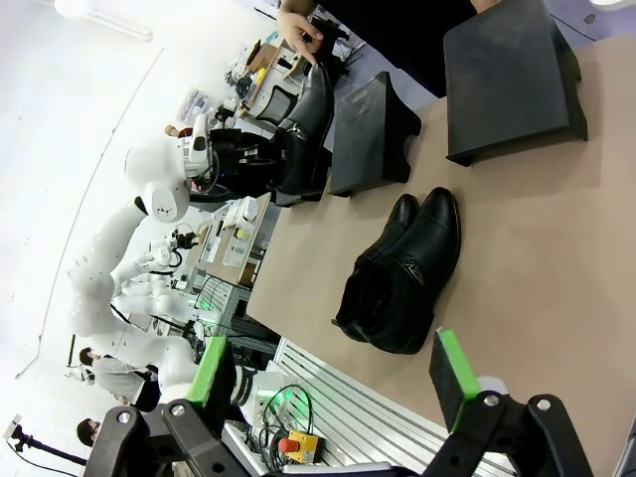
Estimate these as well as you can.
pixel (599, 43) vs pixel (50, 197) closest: pixel (599, 43)
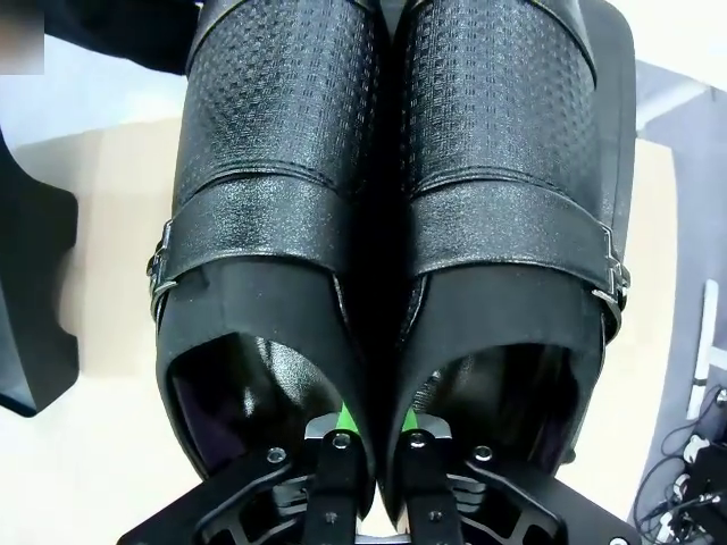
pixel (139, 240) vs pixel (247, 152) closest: pixel (247, 152)
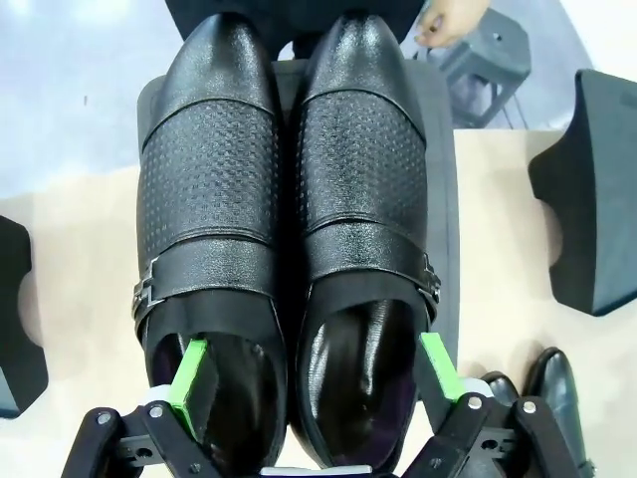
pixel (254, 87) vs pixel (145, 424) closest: pixel (145, 424)
